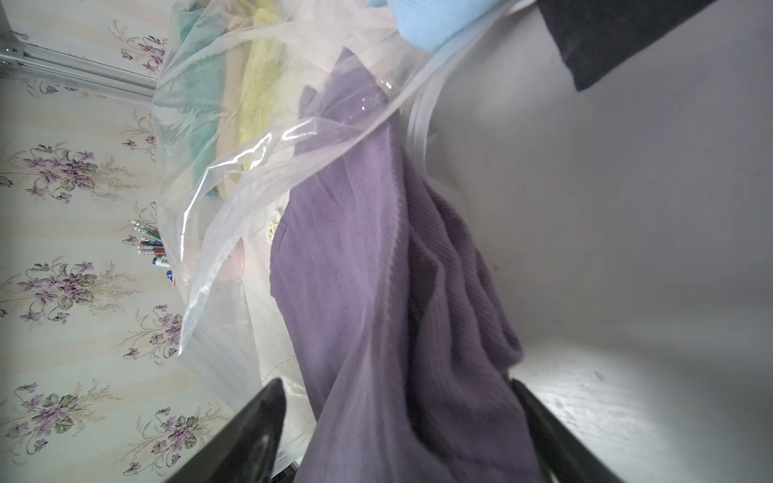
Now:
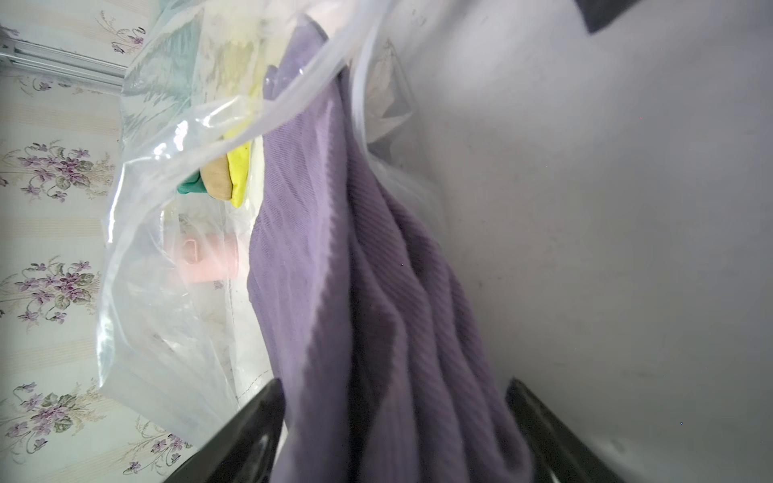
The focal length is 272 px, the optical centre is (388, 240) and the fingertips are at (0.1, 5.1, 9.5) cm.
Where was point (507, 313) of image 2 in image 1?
[517, 288]
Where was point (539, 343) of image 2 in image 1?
[542, 309]
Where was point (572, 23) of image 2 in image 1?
[566, 82]
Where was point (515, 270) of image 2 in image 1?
[524, 255]
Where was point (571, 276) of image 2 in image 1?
[567, 257]
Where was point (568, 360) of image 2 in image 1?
[564, 319]
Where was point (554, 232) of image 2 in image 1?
[554, 225]
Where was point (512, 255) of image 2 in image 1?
[522, 243]
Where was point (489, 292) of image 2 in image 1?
[503, 273]
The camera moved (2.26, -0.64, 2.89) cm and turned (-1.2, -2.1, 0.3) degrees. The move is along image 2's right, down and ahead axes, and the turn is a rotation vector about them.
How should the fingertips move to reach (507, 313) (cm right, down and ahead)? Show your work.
Same point in image 1: (517, 288)
Lens distortion: small
Corrected for the turn = (517, 288) rotated by (1.2, 2.1, -0.3) degrees = (529, 282)
Disparity in y = 282 - 313 = -31 px
Pixels from centre = 282 - 240 = 42 px
Depth = (focal length · move down - pixels from centre · move ahead) / disparity = (272 · (-0.64) - 42 · 2.89) / (-31) = (-174.08 - 121.38) / (-31) = -295.46 / (-31) = 9.5 cm
Right of the camera ≈ 4.2 cm
Down from the camera ≈ 2.4 cm
From the fingertips = (right, down, depth) - fingertips = (4.2, 2.4, 9.5) - (0.1, 5.1, 9.5) = (4.1, -2.7, 0.0) cm
Would the fingertips close on that exact spot? no
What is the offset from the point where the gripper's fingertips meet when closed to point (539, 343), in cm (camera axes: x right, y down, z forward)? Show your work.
Same point in image 1: (542, 309)
Lens distortion: small
Corrected for the turn = (542, 309) rotated by (1.2, 2.1, -0.3) degrees = (555, 304)
Disparity in y = 304 - 343 = -39 px
Pixels from centre = 304 - 240 = 64 px
Depth = (focal length · move down - pixels from centre · move ahead) / disparity = (272 · (-0.64) - 64 · 2.89) / (-39) = (-174.08 - 184.96) / (-39) = -359.04 / (-39) = 9.2 cm
Right of the camera ≈ 5.1 cm
Down from the camera ≈ 3.3 cm
From the fingertips = (right, down, depth) - fingertips = (5.1, 3.3, 9.2) - (0.1, 5.1, 9.5) = (5.0, -1.8, -0.3) cm
Would the fingertips close on that exact spot? no
